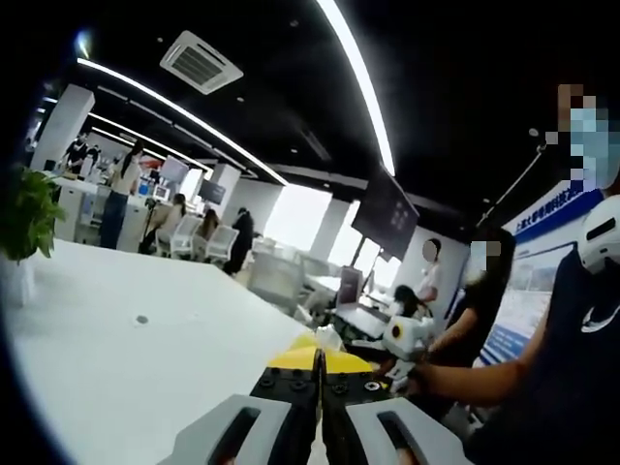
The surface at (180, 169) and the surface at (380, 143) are 9.5 feet apart.
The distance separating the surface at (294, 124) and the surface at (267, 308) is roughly 9.6 feet.
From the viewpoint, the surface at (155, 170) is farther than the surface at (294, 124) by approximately 5.4 feet.
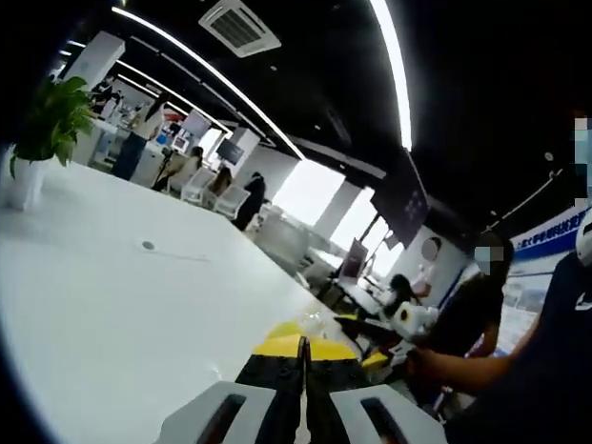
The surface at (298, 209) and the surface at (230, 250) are 14.4 feet apart.
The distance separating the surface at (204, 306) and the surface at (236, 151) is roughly 11.1 feet.
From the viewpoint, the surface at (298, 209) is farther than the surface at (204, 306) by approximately 15.7 feet.
